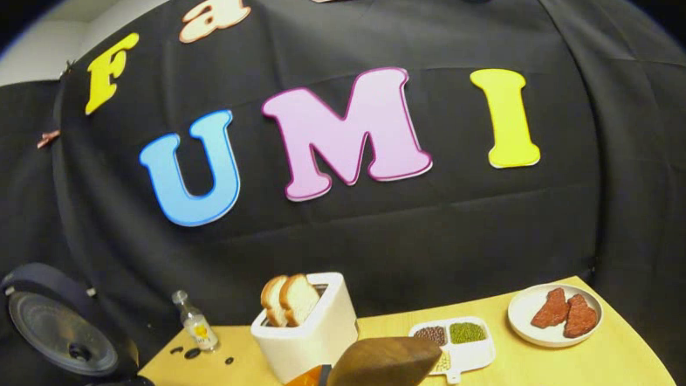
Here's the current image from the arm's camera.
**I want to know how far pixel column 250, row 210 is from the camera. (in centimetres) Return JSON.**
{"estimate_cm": 70.9}

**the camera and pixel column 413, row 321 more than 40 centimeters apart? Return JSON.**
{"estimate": true}

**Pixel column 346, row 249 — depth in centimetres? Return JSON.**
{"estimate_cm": 70.8}

